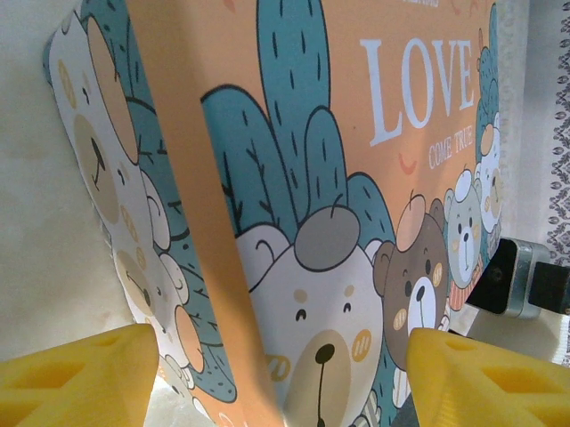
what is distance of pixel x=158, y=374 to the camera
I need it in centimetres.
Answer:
12.5 cm.
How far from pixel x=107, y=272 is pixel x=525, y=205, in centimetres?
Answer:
71.6 cm.
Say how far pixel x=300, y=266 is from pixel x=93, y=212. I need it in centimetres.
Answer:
7.4 cm.
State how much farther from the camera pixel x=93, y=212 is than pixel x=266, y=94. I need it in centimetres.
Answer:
4.7 cm.
